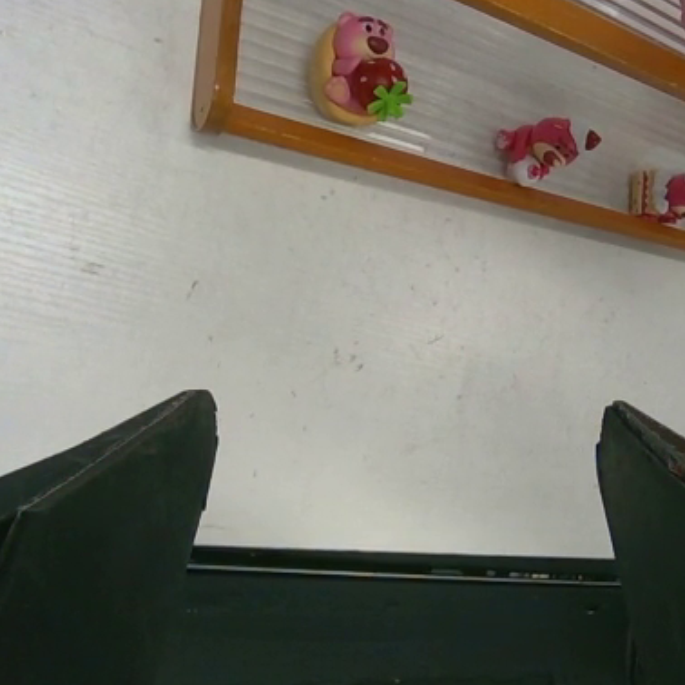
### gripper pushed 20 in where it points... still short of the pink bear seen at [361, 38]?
No.

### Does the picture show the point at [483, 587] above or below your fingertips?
Below.

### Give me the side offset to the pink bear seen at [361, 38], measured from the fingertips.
Left by 1.4 in.

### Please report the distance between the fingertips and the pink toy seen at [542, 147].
~14.6 in.

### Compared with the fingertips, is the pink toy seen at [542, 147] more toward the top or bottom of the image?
Top.

